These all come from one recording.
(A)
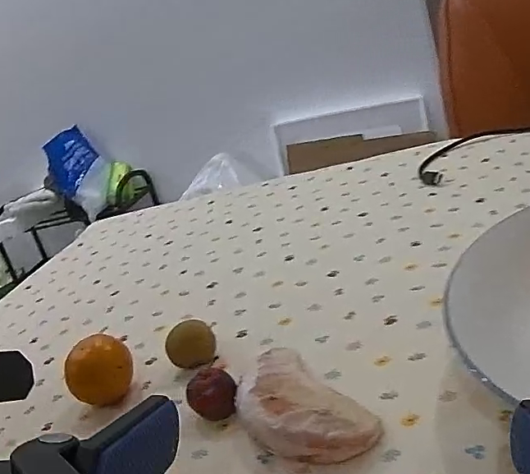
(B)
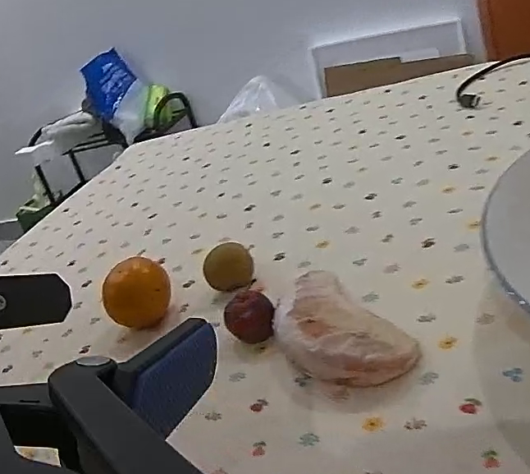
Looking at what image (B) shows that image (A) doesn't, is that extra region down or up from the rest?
down
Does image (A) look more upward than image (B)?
yes
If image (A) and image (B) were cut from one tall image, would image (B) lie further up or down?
down
